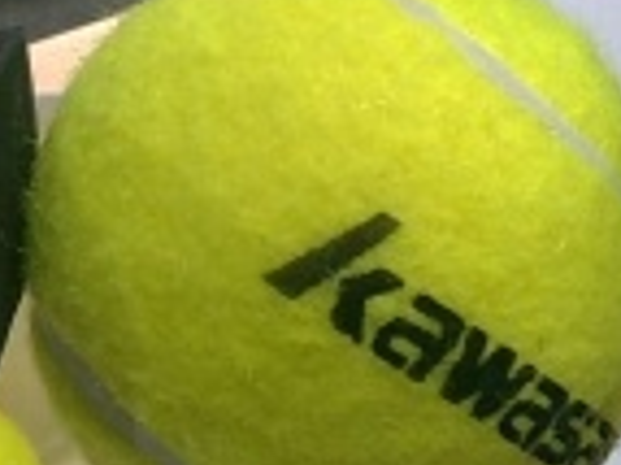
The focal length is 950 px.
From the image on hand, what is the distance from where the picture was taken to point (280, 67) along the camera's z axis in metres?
0.08

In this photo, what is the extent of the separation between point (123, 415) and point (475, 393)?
0.111 ft

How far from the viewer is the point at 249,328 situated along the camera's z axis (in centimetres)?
8.5

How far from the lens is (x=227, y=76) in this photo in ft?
0.28

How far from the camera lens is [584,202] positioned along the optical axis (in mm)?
86

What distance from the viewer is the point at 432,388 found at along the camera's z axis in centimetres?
8.5

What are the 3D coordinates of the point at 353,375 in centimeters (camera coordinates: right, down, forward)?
(0.4, 1.3, 8.4)

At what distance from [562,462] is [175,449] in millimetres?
37

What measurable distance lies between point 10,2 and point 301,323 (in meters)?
1.51

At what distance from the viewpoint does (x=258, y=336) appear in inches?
3.33

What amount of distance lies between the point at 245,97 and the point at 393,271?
20 millimetres

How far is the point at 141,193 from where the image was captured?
8.7cm

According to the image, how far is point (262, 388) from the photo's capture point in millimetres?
86

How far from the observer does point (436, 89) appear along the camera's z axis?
0.272 feet

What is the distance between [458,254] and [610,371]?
2.1cm

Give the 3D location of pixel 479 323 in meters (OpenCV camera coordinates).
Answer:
(0.015, 0.008, 0.084)

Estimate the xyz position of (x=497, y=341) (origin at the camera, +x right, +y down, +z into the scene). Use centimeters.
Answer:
(1.6, 1.0, 8.5)
